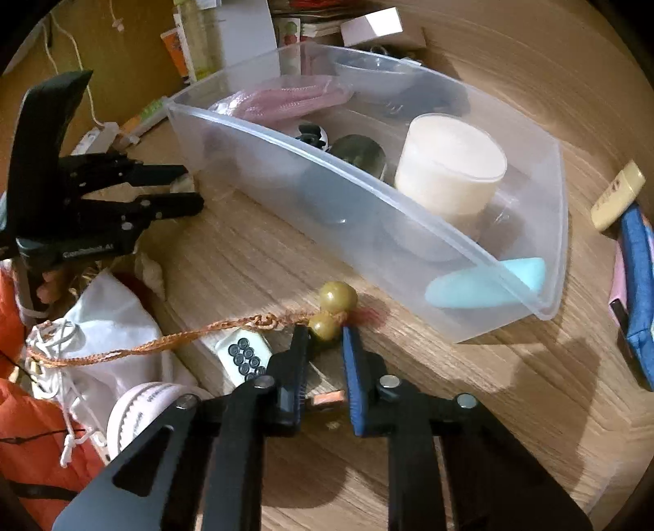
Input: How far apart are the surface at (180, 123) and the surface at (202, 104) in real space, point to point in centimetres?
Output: I'd say 3.0cm.
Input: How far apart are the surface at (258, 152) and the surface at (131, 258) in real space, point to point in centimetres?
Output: I'd say 12.9cm.
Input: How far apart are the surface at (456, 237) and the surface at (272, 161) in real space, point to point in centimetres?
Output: I'd say 8.7cm.
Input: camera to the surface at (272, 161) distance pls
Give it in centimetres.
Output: Around 11.0cm.
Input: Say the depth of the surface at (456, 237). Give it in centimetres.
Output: It's about 7.0cm away.
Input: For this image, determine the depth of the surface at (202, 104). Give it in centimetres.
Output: It's roughly 15.3cm from the lens.
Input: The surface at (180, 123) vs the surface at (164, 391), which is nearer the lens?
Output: That would be the surface at (164, 391).
